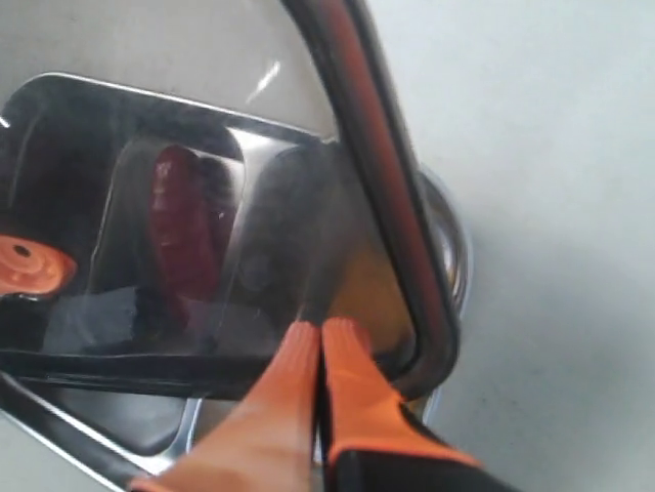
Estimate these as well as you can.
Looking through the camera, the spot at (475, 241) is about 8 inches away.
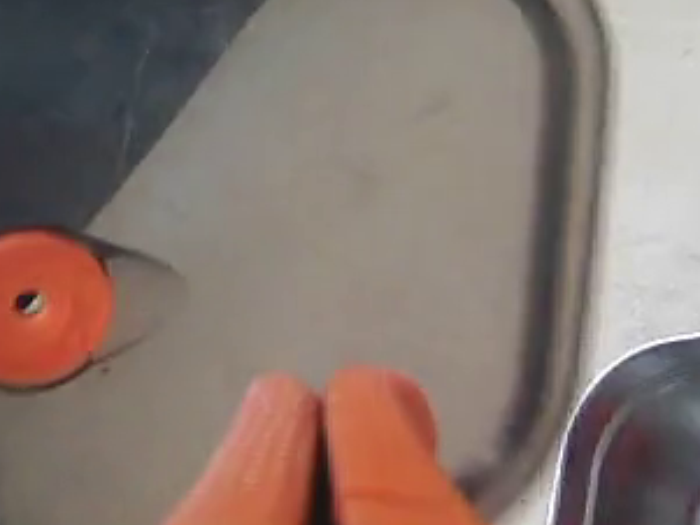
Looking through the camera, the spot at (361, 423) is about 4 inches away.
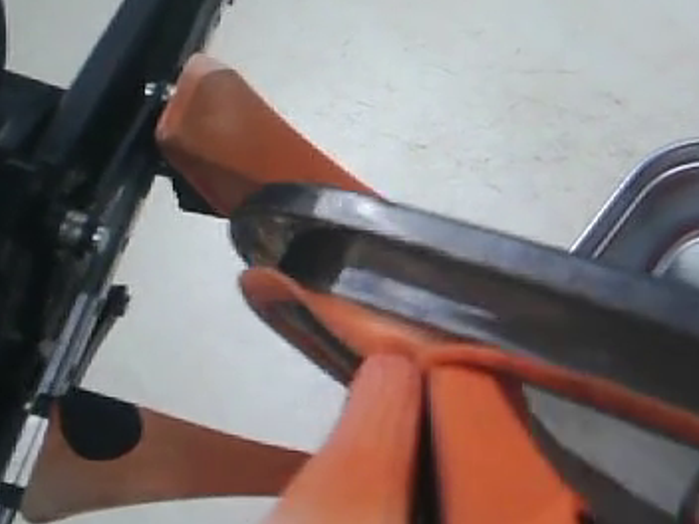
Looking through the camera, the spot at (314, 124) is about 22 inches away.
